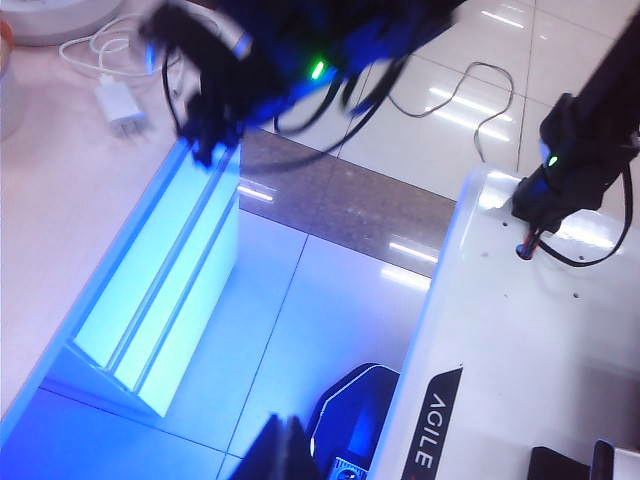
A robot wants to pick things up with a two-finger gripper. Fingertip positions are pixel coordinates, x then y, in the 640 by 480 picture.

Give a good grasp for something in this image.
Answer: [[91, 116], [142, 99]]

